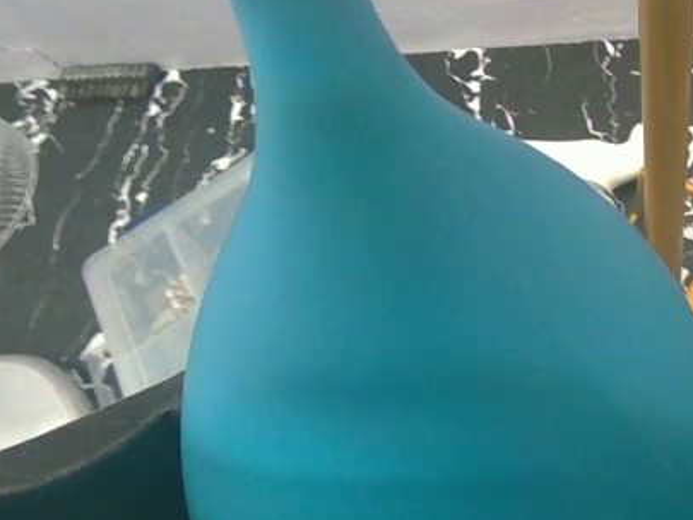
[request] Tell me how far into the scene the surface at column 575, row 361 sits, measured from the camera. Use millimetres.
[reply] 76
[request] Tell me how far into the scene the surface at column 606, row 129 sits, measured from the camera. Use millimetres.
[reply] 391
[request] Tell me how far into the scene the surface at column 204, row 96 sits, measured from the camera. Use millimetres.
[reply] 522
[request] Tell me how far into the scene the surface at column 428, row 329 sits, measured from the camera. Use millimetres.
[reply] 77
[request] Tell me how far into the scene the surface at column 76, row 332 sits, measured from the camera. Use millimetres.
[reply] 472
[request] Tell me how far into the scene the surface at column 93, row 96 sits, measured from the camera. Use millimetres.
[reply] 558
